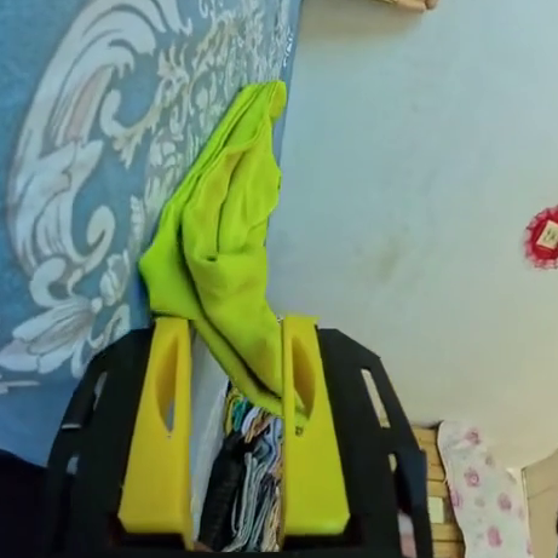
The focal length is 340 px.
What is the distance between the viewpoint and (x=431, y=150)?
99.4cm

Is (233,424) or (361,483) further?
(233,424)

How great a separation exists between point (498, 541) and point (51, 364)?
7.999 feet

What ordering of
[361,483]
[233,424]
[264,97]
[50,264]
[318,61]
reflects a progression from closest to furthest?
[361,483] → [50,264] → [264,97] → [318,61] → [233,424]

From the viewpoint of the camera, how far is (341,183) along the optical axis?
1104mm

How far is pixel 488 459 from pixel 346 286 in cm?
165.8

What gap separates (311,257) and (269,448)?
802 mm

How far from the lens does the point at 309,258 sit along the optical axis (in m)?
1.312

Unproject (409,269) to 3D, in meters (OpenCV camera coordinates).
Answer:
(0.509, -0.047, 1.290)

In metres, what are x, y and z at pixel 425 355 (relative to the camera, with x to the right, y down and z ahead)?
(0.736, 0.355, 1.592)

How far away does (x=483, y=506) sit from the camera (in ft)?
5.176

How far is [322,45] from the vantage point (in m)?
0.834

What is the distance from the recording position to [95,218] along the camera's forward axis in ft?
0.339

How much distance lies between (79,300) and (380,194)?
112.6 centimetres

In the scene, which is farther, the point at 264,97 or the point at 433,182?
the point at 433,182

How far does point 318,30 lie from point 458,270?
0.967m

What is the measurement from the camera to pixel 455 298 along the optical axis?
1.348 meters

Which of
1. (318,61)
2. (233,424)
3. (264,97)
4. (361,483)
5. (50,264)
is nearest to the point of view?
(361,483)

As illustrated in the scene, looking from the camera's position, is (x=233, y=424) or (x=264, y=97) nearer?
(x=264, y=97)

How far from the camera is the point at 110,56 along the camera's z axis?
3.46 inches

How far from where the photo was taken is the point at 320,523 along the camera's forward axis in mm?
57

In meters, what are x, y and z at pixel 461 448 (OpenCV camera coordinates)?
(1.218, 1.031, 1.858)

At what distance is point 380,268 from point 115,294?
4.149ft
